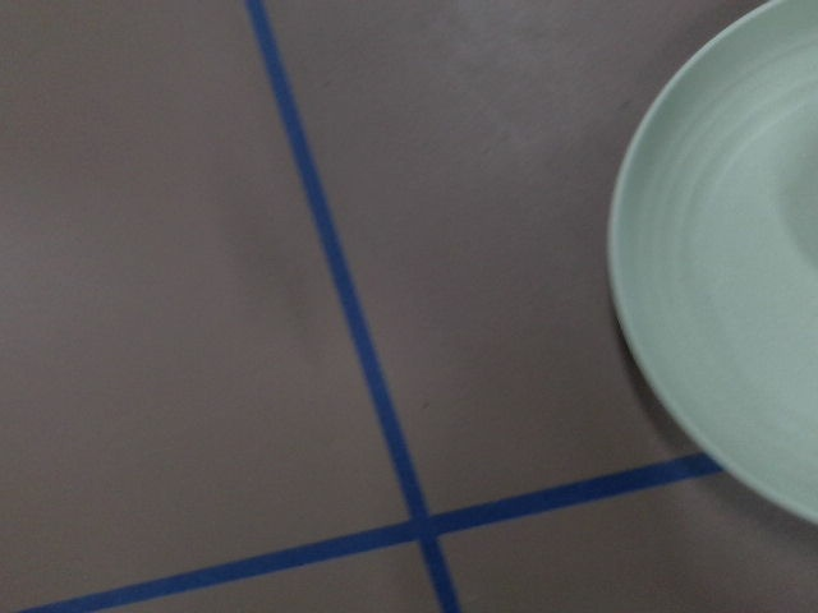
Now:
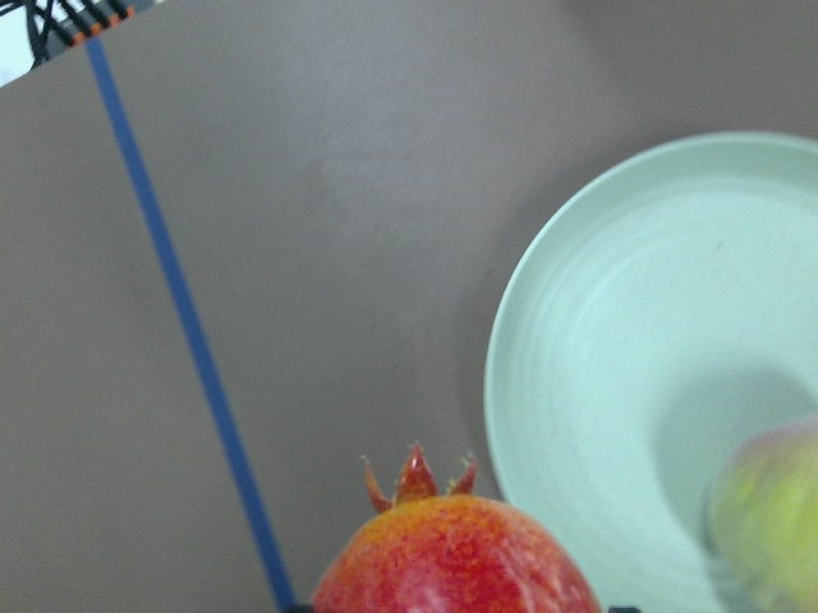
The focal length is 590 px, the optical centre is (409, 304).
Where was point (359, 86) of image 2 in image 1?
out of view
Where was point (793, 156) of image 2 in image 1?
out of view
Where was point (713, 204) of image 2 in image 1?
out of view
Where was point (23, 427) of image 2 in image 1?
[154, 191]
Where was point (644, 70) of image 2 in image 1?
out of view
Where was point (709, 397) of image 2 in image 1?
out of view
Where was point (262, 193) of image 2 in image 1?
out of view
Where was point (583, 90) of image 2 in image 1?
out of view
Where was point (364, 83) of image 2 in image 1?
out of view
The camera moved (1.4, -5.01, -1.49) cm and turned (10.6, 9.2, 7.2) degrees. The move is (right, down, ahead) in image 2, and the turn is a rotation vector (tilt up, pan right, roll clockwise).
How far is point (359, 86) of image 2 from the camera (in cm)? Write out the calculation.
Match in image 1: out of view, so can't triangulate
Depth by eye ≈ 33.3 cm
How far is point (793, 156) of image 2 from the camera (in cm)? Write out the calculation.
Match in image 1: out of view, so can't triangulate
Depth by eye ≈ 28.5 cm
